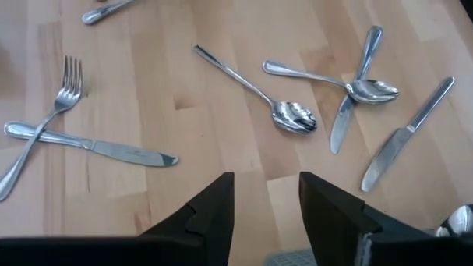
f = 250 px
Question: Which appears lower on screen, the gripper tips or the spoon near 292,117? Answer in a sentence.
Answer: The gripper tips are lower in the image.

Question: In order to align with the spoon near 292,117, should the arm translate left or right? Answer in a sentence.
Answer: In the photo, the spoon near 292,117 is found to the right of the gripper.

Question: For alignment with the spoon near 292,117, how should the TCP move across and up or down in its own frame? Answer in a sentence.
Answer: In the tool frame, pointing the fingers straight at the spoon near 292,117 calls for a shift of 4.7 cm to the right and 3.0 cm down.

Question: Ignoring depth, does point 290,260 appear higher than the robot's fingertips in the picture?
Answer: No.

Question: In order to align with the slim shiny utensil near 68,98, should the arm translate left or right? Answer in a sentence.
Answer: In the photo, the slim shiny utensil near 68,98 is found to the left of the gripper.

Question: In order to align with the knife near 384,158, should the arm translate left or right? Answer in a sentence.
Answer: In the photo, the knife near 384,158 is found to the right of the gripper.

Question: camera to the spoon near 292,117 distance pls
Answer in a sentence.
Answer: In this image, the depth of the spoon near 292,117 is roughly 31.3 cm.

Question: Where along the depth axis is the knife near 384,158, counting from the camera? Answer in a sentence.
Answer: The z-distance from the camera to the knife near 384,158 is 32.2 cm.

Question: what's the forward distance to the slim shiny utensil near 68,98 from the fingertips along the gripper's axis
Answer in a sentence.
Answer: The forward offset of the slim shiny utensil near 68,98 from the gripper's fingertips along the gripper's axis is 22.7 cm.

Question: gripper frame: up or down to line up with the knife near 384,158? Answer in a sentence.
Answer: In the gripper's own frame, the vertical direction toward the knife near 384,158 is down.

